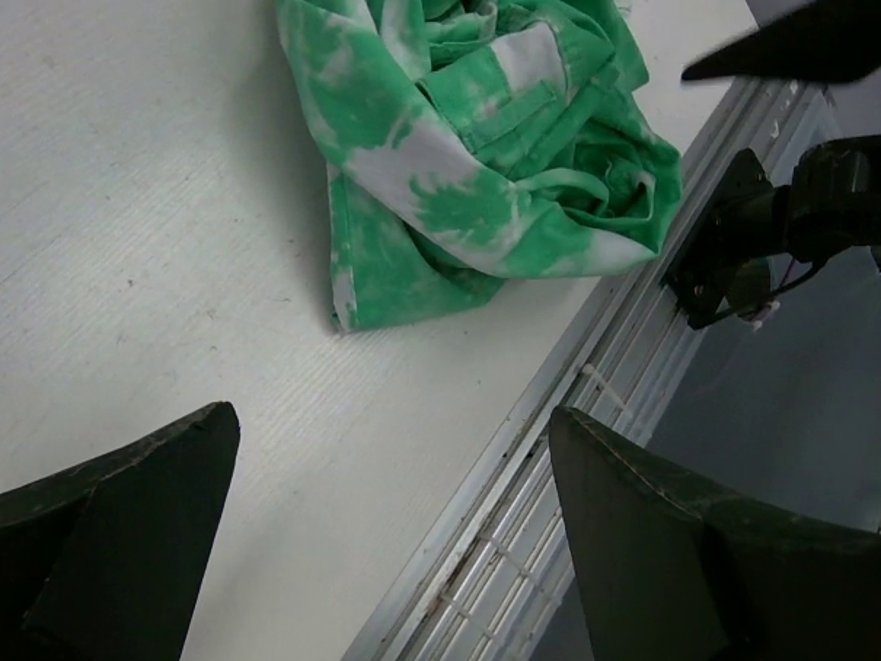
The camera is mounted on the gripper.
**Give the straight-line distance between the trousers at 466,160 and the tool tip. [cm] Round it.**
About 16 cm

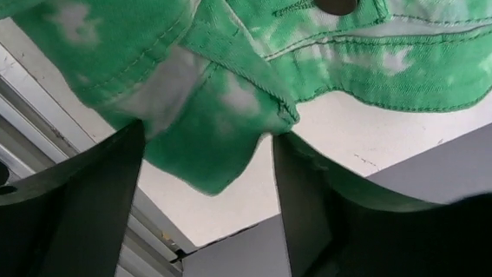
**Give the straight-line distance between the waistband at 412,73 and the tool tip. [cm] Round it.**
About 9 cm

